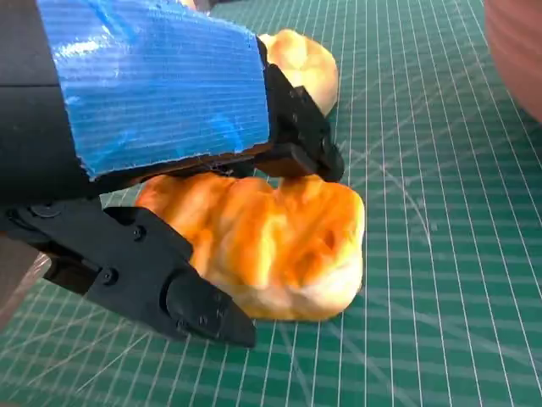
<question>Give me the range from the camera to the spot at pixel (329, 386).</question>
<answer>Approx. 124 mm.</answer>
<question>The spot at pixel (532, 236) and the spot at pixel (199, 255): which one is nearer to the camera?</question>
<answer>The spot at pixel (199, 255).</answer>
<question>How far does the camera sit from the spot at pixel (168, 390)?</question>
<answer>Approx. 135 mm.</answer>
<question>From the camera's point of view, is the spot at pixel (69, 185) or the spot at pixel (428, 81) farther away?</question>
<answer>The spot at pixel (428, 81).</answer>
<question>Measure the spot at pixel (168, 390) to the spot at pixel (329, 386), straight line.</question>
<answer>Approx. 65 mm.</answer>
<question>Estimate how far the spot at pixel (172, 379) lies from the spot at pixel (69, 185) in the physical scene.</question>
<answer>Approx. 109 mm.</answer>
<question>How far back from the lens is the spot at pixel (172, 379)?</question>
<answer>Approx. 137 mm.</answer>
